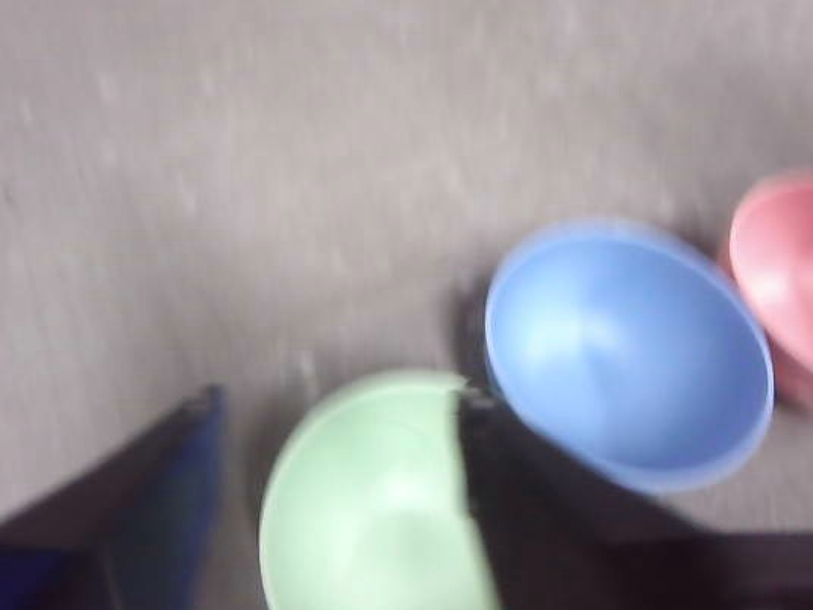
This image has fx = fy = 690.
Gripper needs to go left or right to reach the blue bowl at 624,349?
Looks like right.

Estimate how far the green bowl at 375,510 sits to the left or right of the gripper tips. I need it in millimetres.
Around 20 millimetres to the right.

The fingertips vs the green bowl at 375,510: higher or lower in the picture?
The fingertips are higher in the picture.

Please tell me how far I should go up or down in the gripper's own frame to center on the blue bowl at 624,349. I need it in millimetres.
The gripper should go 131 millimetres down.

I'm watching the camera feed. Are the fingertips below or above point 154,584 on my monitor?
The fingertips appear above point 154,584 in the picture.

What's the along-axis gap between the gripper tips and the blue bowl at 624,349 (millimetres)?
277 millimetres in the pointing direction.

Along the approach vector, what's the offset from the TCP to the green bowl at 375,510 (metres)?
The green bowl at 375,510 is 0.195 metres ahead.

